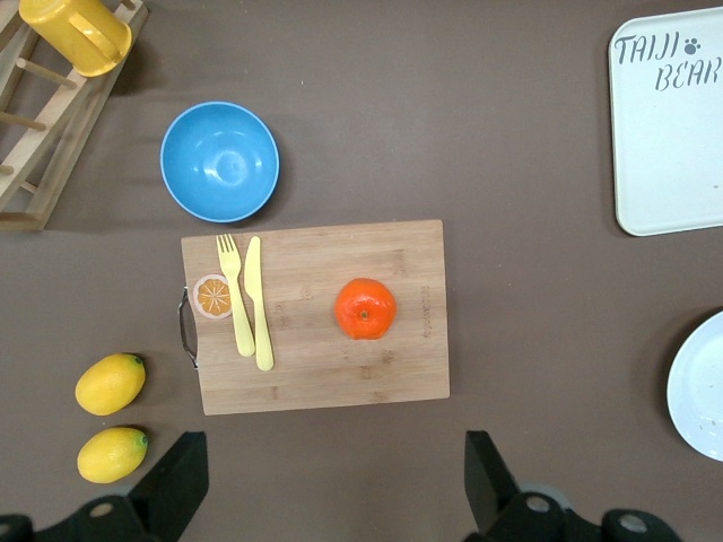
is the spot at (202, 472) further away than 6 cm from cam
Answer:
Yep.
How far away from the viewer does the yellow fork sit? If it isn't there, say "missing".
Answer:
Roughly 54.8 cm.
